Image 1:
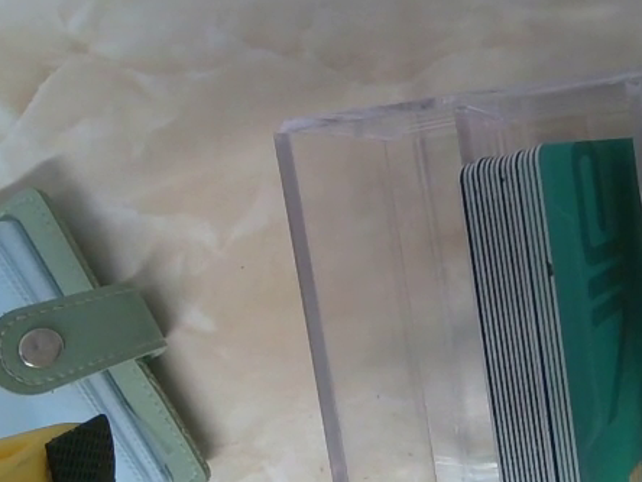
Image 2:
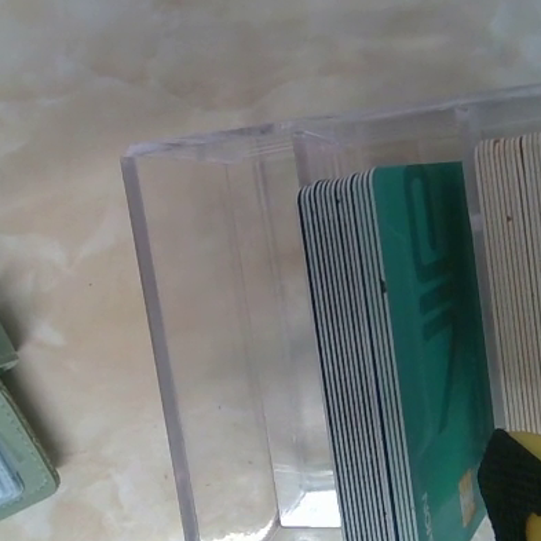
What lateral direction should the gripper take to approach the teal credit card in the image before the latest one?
Right
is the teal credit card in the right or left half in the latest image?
Right
